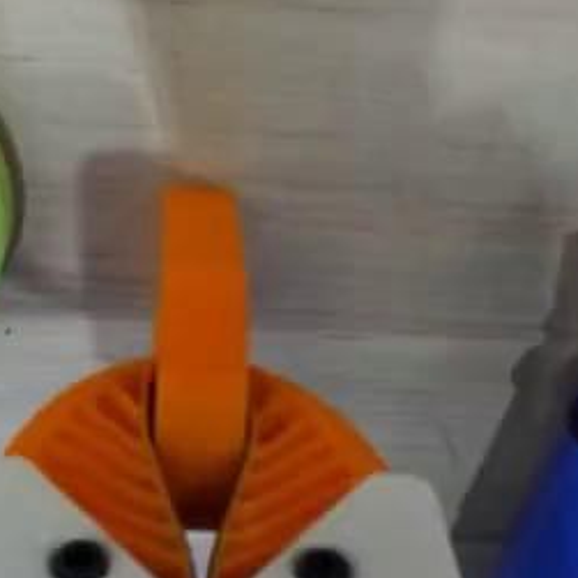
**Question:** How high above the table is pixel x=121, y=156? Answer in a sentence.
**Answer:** Its height is 0.000 meters.

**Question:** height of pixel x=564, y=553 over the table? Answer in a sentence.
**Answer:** It's 0.037 meters up.

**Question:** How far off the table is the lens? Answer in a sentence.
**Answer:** It's 0.212 meters up.

